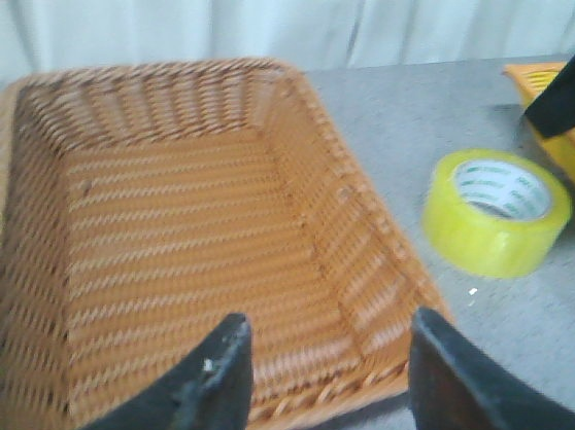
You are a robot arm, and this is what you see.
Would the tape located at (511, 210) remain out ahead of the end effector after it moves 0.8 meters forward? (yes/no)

No

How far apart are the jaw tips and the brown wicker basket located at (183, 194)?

Looks like 0.317 meters.

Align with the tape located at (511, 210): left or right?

It's right for the tape located at (511, 210).

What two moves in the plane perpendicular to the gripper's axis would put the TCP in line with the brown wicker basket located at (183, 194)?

Move the gripper 0.112 meters left and 0.047 meters down.

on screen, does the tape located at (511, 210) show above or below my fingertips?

In the image, the tape located at (511, 210) is above the fingertips.

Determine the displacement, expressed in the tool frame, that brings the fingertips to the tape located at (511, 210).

The fingertips will meet the tape located at (511, 210) after a gripper-frame move of 0.168 meters right, 0.075 meters down and 0.335 meters forward.

